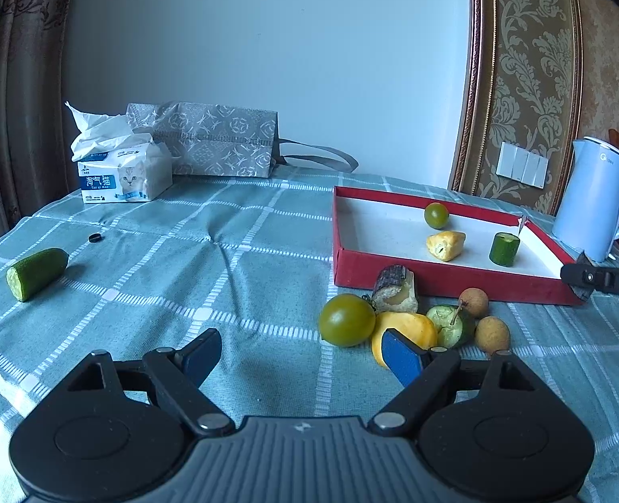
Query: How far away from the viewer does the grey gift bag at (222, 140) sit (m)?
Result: The depth is 0.47 m.
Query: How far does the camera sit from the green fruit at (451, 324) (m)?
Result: Close to 0.17 m.
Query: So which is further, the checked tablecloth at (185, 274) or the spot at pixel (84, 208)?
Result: The spot at pixel (84, 208) is the farther one.
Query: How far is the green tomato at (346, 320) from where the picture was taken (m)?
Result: Roughly 0.18 m from the viewpoint.
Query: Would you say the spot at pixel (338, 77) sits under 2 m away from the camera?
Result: yes
